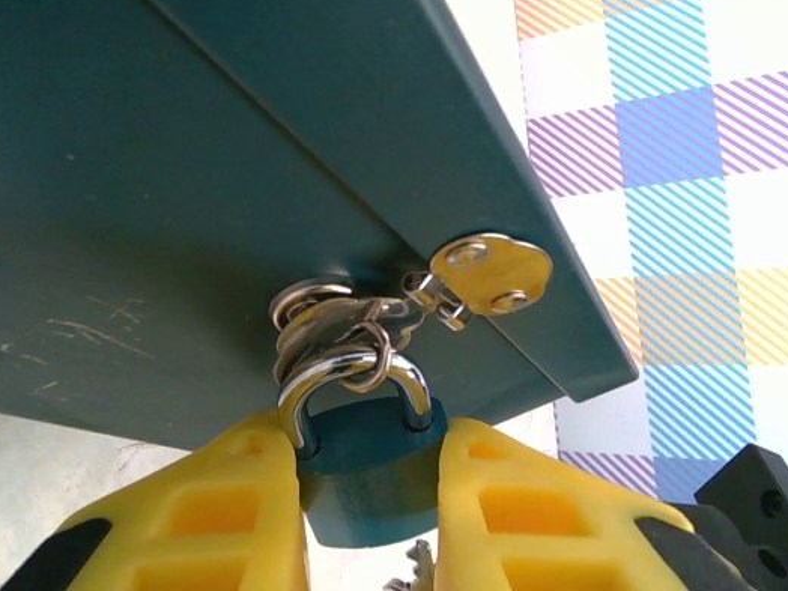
Left of the end effector or right of it, where's the blue painted box @ column 119, row 170?
(a) left
(b) right
Answer: (a)
How far is the small padlock @ column 363, row 471 from my fingertips?
Answer: 1.3 centimeters
How far away does the blue painted box @ column 119, row 170 sit from the point where this was shot?
(a) 5.9 centimeters
(b) 3.3 centimeters
Answer: (a)
